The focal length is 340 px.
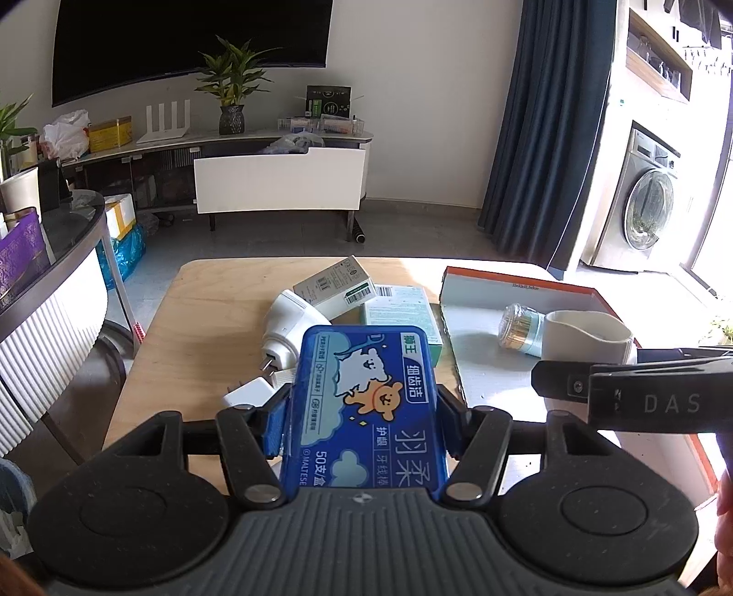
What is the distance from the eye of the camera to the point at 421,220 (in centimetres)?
162.5

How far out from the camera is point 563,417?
0.287 ft

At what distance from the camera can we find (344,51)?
1.13 metres

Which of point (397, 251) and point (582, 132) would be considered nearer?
point (582, 132)

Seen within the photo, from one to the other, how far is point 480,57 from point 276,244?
1.26 m

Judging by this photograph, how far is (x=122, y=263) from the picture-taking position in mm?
954

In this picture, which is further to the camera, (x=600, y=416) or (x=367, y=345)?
(x=367, y=345)

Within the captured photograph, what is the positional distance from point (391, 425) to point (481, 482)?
0.171ft

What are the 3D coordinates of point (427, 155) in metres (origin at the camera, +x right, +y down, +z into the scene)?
(0.290, -0.766, 1.489)

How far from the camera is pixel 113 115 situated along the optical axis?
102.4 cm

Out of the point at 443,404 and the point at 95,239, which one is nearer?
the point at 443,404

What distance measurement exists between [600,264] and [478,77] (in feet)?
3.70

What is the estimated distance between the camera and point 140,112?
3.475ft

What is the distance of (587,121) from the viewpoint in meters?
0.89

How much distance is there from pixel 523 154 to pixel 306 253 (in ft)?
3.23

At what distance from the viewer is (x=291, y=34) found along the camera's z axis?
101.0 centimetres

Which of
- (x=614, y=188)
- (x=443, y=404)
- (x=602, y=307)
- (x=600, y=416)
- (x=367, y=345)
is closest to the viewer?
(x=600, y=416)

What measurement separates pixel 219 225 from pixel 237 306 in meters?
1.21

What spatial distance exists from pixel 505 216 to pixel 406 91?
28.06 inches

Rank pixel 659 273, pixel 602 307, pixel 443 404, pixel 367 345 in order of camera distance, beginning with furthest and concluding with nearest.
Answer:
pixel 659 273 > pixel 602 307 > pixel 367 345 > pixel 443 404

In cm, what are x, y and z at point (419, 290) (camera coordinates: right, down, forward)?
(5.7, -2.8, 36.0)

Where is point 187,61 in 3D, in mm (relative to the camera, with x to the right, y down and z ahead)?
(-734, -1048, 974)

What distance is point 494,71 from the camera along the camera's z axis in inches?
47.96
